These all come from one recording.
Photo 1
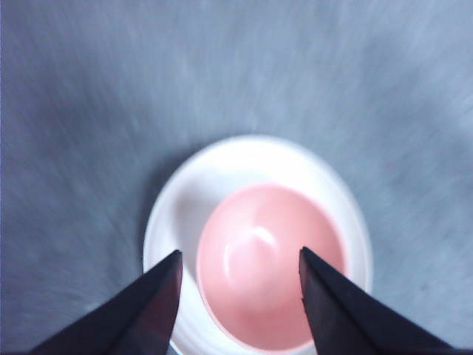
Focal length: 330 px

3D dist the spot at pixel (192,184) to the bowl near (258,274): 10.0 centimetres
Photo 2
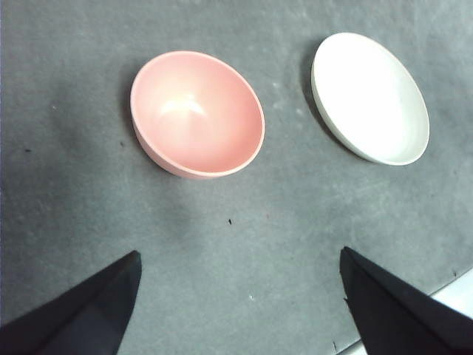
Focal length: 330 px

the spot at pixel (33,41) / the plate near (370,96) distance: 42.2 centimetres
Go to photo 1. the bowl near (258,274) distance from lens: 30.0 centimetres
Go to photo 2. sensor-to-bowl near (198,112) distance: 34.6 centimetres
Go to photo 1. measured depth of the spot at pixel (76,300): 24.9 centimetres
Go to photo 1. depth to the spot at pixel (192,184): 29.0 centimetres
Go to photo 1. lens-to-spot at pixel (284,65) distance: 37.8 centimetres
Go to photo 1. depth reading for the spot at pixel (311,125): 36.9 centimetres
